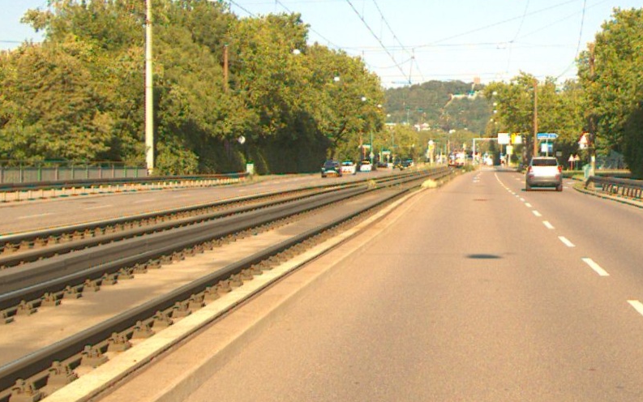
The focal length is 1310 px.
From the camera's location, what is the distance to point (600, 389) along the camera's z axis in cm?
853

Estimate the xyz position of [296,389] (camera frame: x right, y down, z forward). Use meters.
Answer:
(-0.16, 1.17, 8.68)

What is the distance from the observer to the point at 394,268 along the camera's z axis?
17.5m

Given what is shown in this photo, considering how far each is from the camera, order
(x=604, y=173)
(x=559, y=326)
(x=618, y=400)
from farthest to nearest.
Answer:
(x=604, y=173) > (x=559, y=326) > (x=618, y=400)

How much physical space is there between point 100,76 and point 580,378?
75.3 meters

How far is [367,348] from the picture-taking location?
410 inches

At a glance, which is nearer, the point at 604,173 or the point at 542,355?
the point at 542,355

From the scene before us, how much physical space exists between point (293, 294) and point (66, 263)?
4.53 metres

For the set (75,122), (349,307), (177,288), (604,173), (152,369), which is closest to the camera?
(152,369)

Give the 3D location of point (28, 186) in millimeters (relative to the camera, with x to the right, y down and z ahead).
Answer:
(-10676, -566, 50312)

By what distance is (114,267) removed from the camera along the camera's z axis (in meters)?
16.2

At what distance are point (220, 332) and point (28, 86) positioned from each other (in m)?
70.3

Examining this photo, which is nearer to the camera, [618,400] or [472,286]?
[618,400]

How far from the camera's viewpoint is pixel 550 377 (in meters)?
9.04

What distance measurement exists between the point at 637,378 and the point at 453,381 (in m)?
1.28

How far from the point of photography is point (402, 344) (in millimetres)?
10729

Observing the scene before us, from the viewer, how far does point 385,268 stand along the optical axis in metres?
17.5

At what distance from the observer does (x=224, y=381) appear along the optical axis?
896cm

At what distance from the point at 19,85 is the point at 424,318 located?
70574mm

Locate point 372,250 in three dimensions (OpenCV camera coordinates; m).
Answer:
(0.81, 0.74, 20.61)

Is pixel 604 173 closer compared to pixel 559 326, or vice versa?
pixel 559 326

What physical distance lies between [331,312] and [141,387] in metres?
4.72

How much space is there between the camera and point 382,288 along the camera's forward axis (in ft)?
48.6
